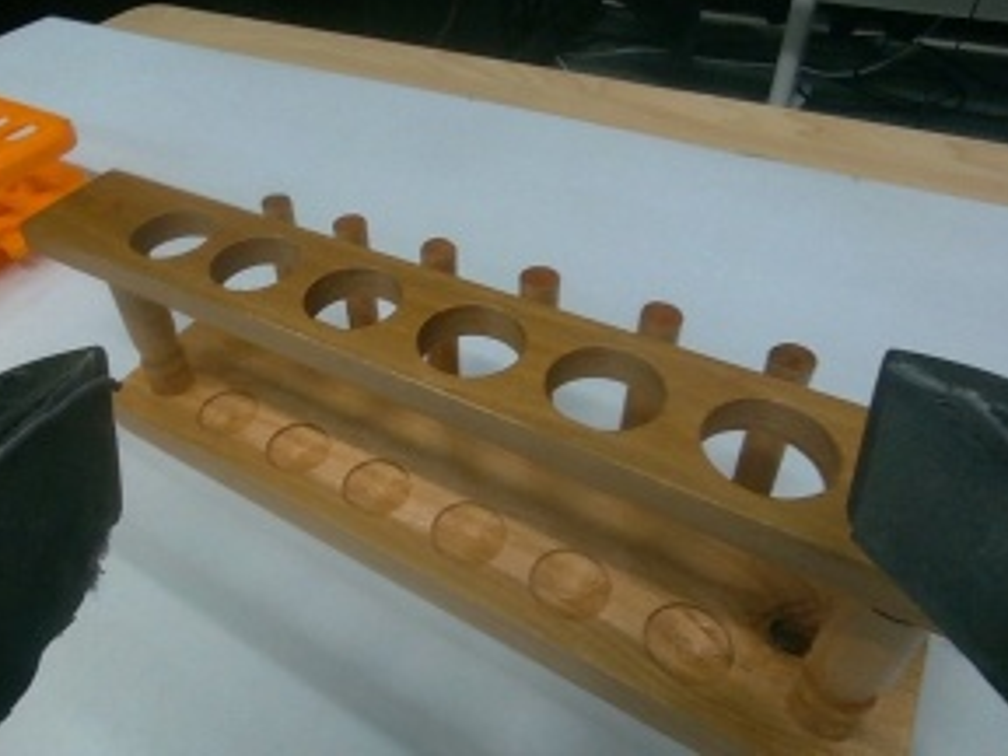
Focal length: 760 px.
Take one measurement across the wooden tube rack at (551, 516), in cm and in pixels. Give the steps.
True size ≈ 22.3 cm
Edges: (94, 182), (919, 644)
Size in the image = √((919 - 94)² + (644 - 182)²) = 946 px
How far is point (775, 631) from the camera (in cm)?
17.8
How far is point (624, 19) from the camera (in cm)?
204.0
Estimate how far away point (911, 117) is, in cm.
159.5
